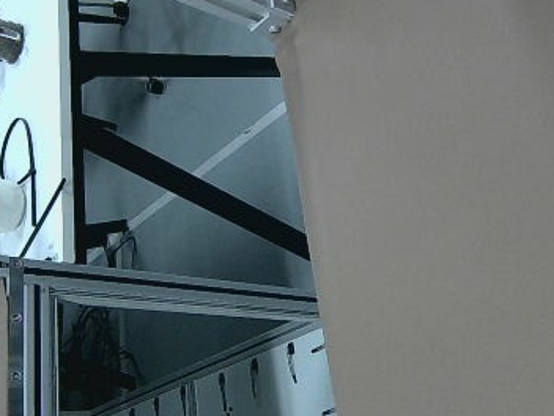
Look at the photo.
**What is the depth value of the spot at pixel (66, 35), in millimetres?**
The camera is 1199 millimetres from the spot at pixel (66, 35).

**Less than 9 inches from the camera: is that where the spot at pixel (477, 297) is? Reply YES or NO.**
NO

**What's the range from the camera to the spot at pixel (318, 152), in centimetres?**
That's 59.0 centimetres.

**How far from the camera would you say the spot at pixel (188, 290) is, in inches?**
About 46.7 inches.

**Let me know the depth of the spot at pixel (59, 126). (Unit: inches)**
Maybe 43.8 inches.

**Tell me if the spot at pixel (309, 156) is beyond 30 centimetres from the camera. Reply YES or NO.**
YES

